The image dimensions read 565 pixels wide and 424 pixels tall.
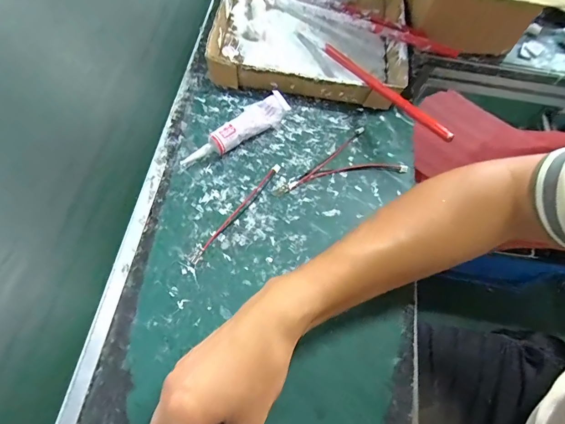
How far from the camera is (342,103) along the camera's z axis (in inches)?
17.31

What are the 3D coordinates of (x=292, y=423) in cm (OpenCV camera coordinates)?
(0.8, 17.4, 28.8)

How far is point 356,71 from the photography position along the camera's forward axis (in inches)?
16.36

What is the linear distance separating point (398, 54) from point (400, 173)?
17.0cm

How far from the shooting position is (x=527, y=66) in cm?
47.1

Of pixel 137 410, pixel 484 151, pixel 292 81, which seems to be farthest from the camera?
pixel 484 151

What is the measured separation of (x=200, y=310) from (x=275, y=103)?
9.38 inches

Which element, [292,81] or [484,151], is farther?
[484,151]

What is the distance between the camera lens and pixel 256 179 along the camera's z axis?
14.91 inches

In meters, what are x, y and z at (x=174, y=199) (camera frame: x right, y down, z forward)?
(-0.111, -0.012, 0.360)

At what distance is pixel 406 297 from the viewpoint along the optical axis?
1.103 ft

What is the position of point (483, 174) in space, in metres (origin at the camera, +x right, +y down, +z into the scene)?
(0.166, -0.031, 0.291)

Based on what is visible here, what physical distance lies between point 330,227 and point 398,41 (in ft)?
0.89

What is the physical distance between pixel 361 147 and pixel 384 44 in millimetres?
174

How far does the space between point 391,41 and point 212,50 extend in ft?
0.77

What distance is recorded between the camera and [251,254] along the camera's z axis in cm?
34.1

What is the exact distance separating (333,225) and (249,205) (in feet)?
0.29

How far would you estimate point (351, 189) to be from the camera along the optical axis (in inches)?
15.06

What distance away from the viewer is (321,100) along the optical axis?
43.6 centimetres

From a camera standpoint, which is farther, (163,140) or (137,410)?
(163,140)

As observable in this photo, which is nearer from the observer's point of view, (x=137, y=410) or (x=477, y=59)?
(x=137, y=410)

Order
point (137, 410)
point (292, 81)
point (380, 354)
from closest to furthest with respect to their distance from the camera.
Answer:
1. point (137, 410)
2. point (380, 354)
3. point (292, 81)

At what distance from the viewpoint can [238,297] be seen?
1.058ft
